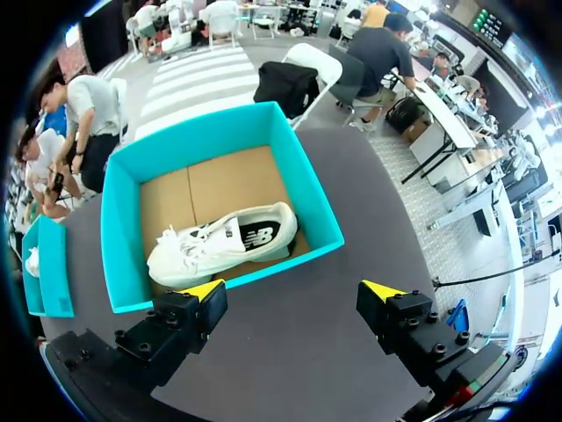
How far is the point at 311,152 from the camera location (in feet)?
1.52

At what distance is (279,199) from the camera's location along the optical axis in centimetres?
39.7

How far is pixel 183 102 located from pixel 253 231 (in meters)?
2.00

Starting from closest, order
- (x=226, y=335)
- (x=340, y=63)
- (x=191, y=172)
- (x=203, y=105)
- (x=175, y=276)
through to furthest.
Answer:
(x=175, y=276), (x=226, y=335), (x=191, y=172), (x=340, y=63), (x=203, y=105)

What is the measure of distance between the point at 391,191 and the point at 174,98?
2291 mm

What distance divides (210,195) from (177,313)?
34.8cm

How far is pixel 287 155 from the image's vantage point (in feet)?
1.11

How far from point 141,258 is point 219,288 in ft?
1.10

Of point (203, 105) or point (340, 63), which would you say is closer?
point (340, 63)

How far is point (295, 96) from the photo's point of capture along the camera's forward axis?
2.695 ft

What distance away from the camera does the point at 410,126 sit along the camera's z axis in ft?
5.45

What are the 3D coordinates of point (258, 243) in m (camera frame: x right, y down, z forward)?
(-0.060, 0.048, 0.313)

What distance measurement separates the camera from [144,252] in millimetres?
302

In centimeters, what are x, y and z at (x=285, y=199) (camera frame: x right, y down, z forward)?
(-1.6, -3.7, 40.0)

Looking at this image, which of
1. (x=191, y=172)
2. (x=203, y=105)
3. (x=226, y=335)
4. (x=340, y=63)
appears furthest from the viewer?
(x=203, y=105)

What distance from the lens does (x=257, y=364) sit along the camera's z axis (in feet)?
0.91

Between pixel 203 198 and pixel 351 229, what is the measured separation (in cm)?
33.9

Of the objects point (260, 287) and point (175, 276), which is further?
point (260, 287)

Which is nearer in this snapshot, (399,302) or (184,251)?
(399,302)

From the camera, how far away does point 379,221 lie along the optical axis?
431 millimetres

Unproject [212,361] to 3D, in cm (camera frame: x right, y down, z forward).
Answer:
(-16.3, 29.5, 26.2)

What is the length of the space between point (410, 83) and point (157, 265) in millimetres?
1657

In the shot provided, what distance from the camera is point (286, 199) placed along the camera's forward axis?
40.0 centimetres
